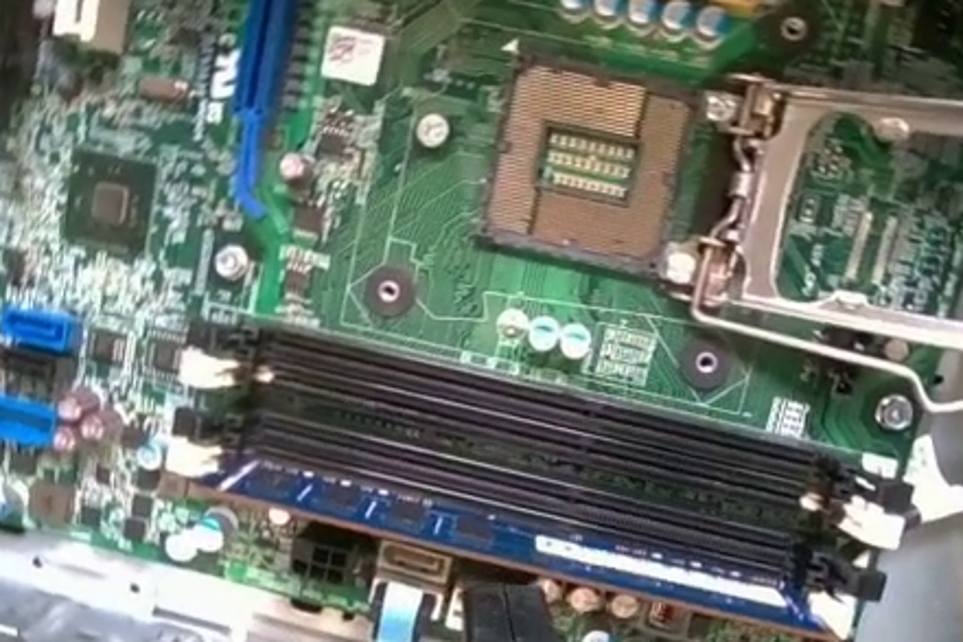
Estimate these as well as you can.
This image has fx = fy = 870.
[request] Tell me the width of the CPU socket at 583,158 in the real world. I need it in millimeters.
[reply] I'd say 40 mm.
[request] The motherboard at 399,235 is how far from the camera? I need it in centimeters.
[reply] It's roughly 20.3 cm from the lens.
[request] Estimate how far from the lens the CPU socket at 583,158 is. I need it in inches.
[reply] About 7.7 in.
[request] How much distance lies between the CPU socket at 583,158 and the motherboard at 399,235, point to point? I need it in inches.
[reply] My estimate is 1.8 in.
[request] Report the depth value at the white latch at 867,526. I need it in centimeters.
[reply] I'd say 18.4 cm.
